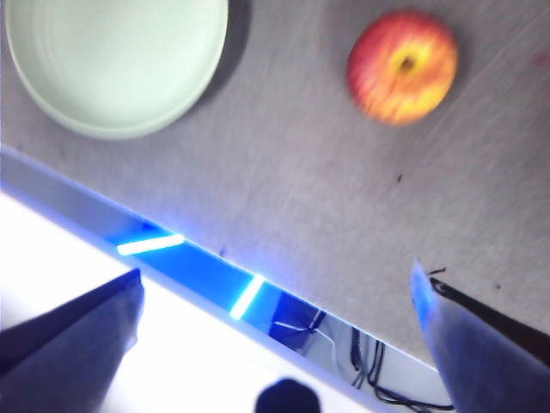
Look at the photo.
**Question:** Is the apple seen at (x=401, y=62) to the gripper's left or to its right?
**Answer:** right

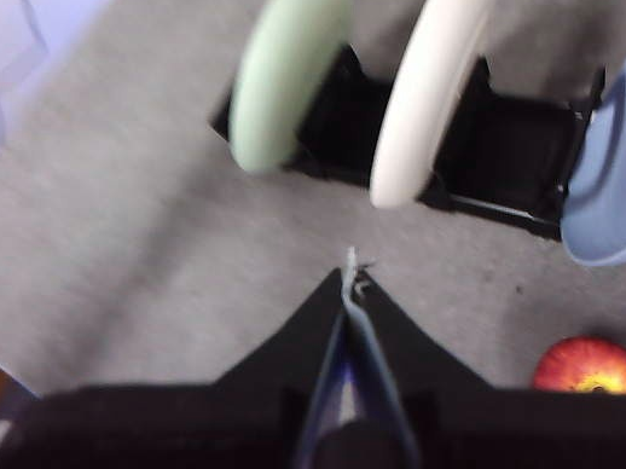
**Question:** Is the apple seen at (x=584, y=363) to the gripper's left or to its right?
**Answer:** right

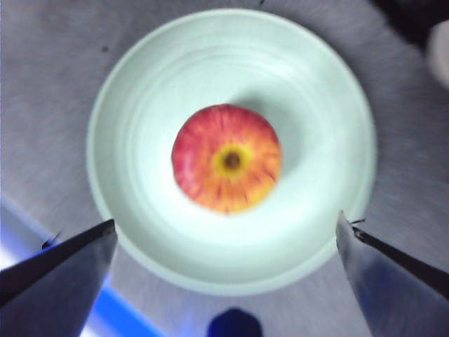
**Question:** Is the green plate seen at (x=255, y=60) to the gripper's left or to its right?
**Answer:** right

